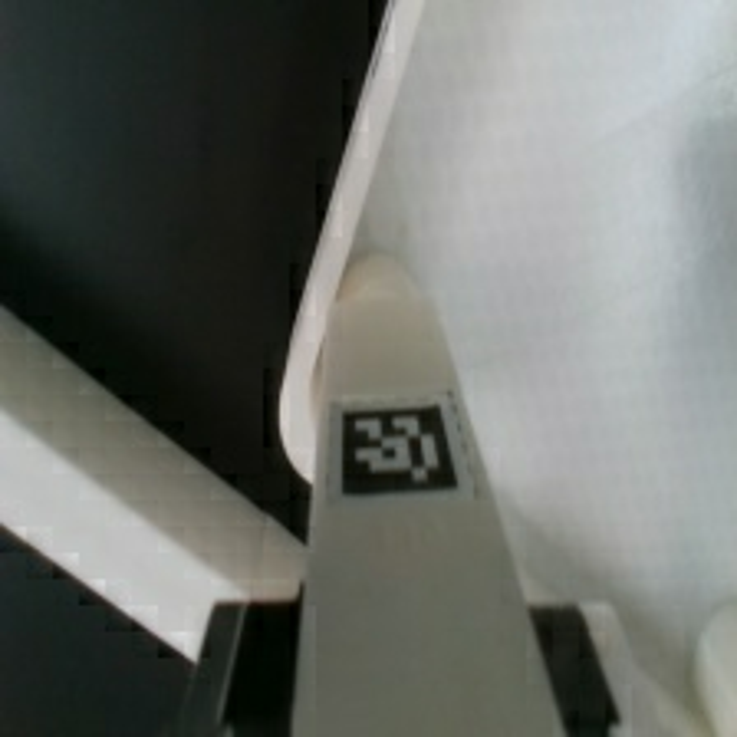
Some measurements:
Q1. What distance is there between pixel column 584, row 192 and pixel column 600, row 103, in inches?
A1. I get 0.6 inches.

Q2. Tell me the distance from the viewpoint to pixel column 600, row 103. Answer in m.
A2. It's roughly 0.167 metres from the lens.

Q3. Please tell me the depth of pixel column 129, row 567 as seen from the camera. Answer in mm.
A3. That's 162 millimetres.

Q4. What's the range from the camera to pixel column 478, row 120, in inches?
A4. Depth: 6.5 inches.

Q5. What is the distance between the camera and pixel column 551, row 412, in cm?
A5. Looks like 18.8 centimetres.

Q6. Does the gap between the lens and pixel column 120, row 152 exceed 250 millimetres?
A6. Nope.

